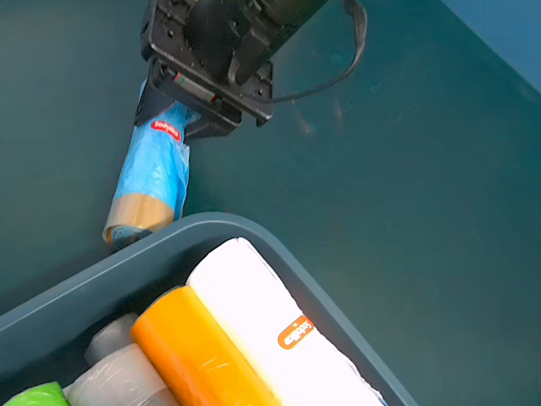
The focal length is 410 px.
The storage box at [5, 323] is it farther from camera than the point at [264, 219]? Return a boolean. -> false
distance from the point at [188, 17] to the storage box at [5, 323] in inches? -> 8.1
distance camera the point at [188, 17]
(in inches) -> 10.8
